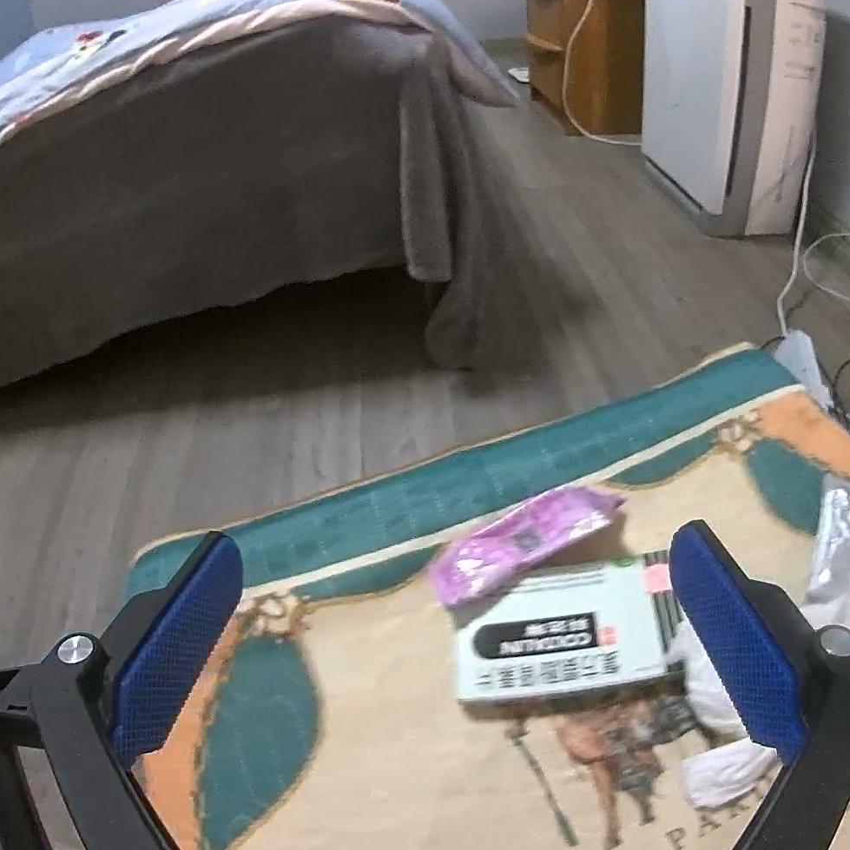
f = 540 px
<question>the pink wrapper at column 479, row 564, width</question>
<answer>3.1 cm.</answer>
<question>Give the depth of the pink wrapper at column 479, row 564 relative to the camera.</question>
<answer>26.5 cm.</answer>
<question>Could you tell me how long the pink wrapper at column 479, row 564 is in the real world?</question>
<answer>10.0 cm.</answer>
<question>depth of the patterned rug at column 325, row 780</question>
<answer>21.1 cm.</answer>
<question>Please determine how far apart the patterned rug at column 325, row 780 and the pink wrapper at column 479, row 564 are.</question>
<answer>14.5 cm.</answer>
